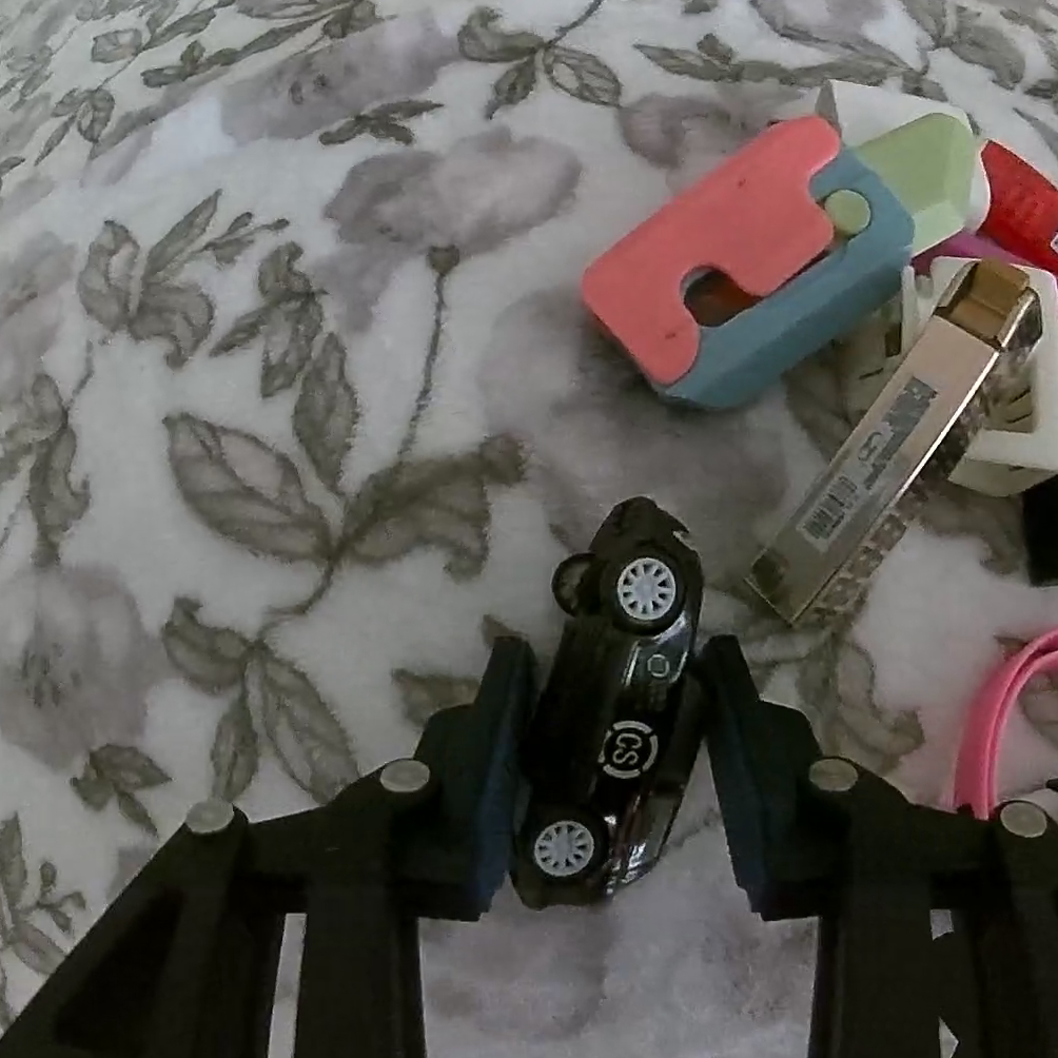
Q: To focus on the red glue bottle seen at x=1031, y=220 instead of the black toy car, should a photographer set the lens nearer or farther?
A: farther
Q: In a Ken Burns effect going from the red glue bottle seen at x=1031, y=220 to the black toy car, does the view drift right or left?
A: left
Q: Were this image turned on its side counterclockwise, would the black toy car be shown above or below the red glue bottle seen at x=1031, y=220?
A: below
Q: Suppose one were moved onto the camera's line of sight to the other, both keeping their distances. Which of the black toy car or the red glue bottle seen at x=1031, y=220 would do the blocking?
A: the black toy car
